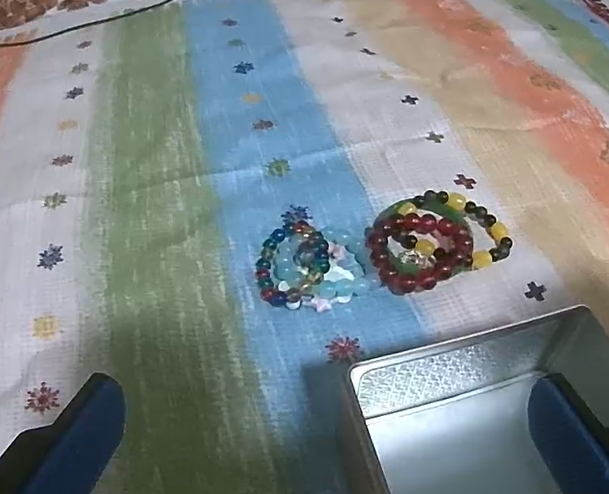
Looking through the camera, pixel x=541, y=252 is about 0.343 meters away.
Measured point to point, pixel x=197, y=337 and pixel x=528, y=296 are 0.221 meters apart.
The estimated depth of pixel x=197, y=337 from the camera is 0.294 meters.
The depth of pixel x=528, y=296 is 0.319 meters.
